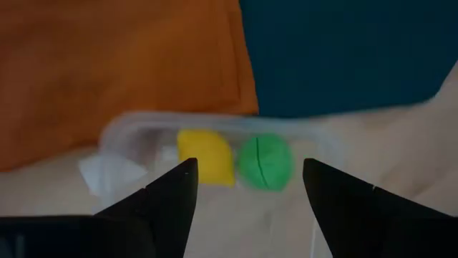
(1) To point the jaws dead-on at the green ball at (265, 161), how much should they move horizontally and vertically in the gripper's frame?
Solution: right 1.8 cm, down 3.2 cm
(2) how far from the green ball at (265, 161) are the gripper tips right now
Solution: 8.1 cm
